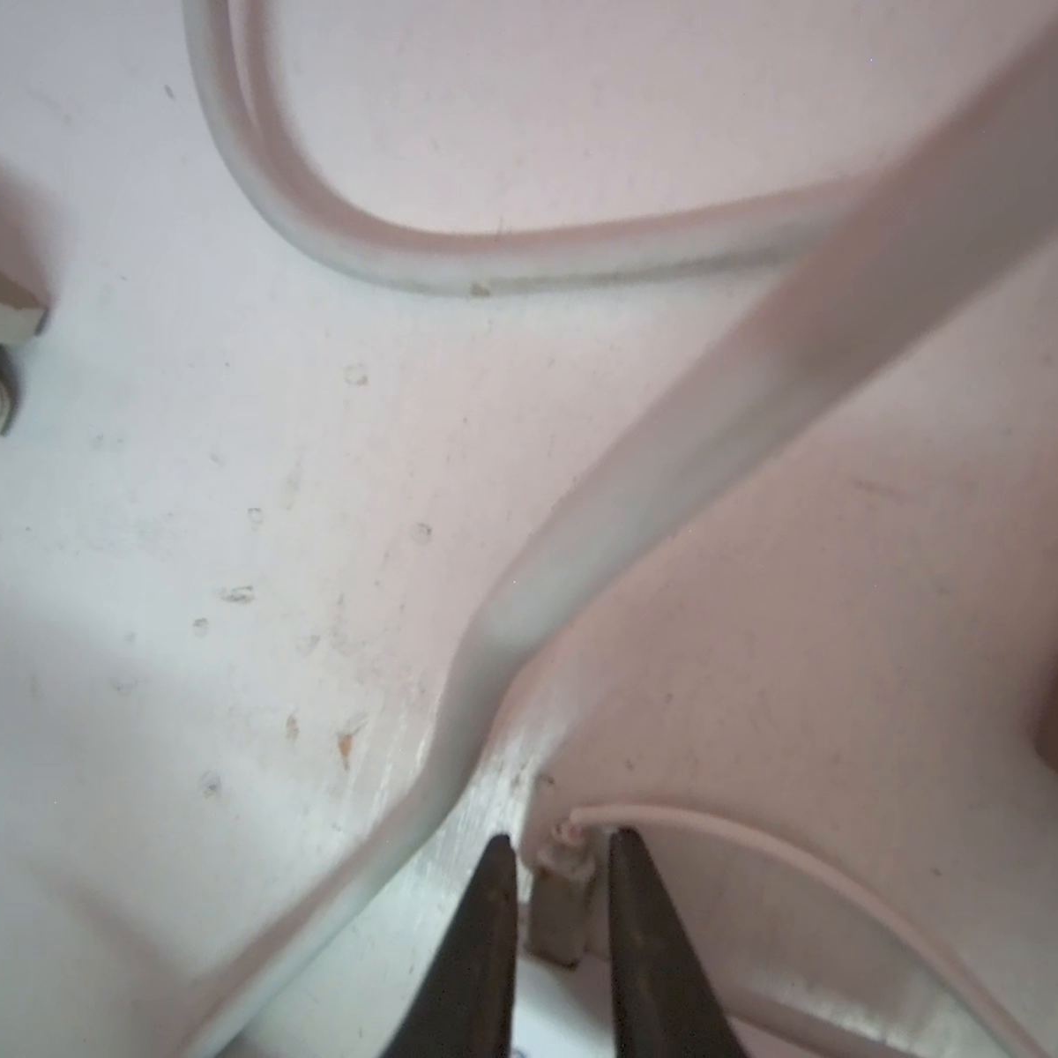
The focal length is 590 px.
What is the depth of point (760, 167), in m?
0.083
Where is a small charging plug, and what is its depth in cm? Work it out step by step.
Location: (561, 901)
Opposite edges: (552, 961), (571, 822)
Span in the image = sqrt((571 - 552)^2 + (961 - 822)^2) = 140 px
Physical span: about 2.2 cm
Distance = focal length * physical span / span in the image = 590 * 2.2 / 140 = 9.3 cm
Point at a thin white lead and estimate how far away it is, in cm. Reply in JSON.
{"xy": [767, 837], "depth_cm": 9.1}
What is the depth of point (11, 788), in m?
0.136
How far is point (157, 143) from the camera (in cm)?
11.2
